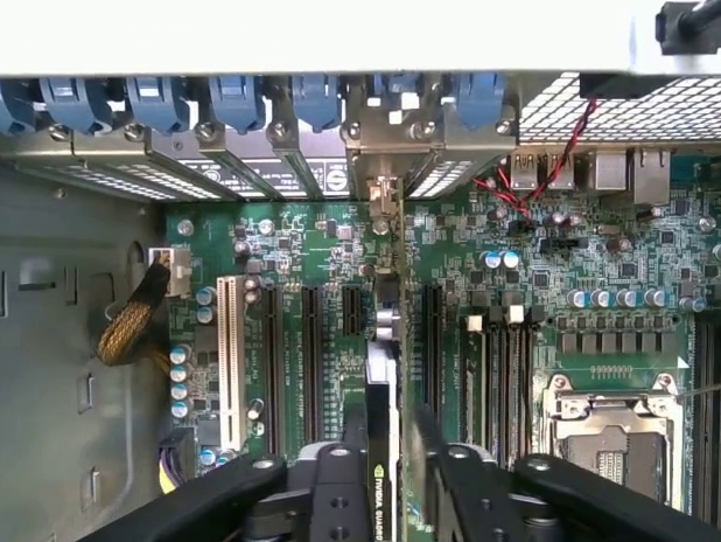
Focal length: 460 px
Can you tell how far point x=222, y=60 is from the camera (centimetres)? A rough figure will do. Format: JSON
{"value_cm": 9}
Depth to the gpu seen at x=383, y=377, please. In centimetres, please. A rough figure will do. Format: JSON
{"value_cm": 17}
distance camera the empty CPU socket seen at x=606, y=429
In centimetres, please. A rough figure will do. Format: JSON
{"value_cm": 24}
